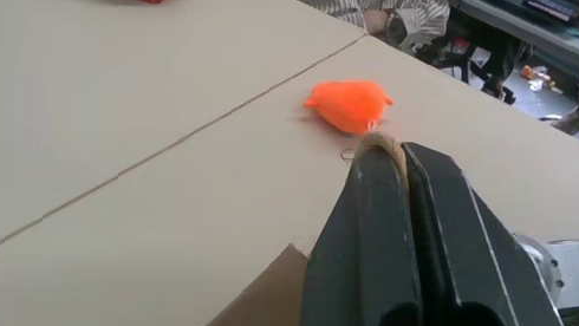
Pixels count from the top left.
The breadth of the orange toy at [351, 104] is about 7.8 centimeters.
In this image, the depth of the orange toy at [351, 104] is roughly 50.4 centimeters.
